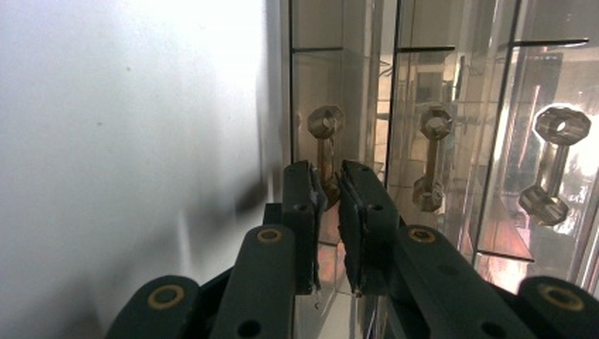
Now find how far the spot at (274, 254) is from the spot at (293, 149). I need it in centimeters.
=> 4.4
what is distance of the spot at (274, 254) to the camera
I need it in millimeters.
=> 62
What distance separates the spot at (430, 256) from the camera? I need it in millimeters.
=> 62
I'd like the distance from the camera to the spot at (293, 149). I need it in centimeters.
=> 9.9
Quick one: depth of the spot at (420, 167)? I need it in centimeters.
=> 9.1
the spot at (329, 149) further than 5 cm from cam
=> yes
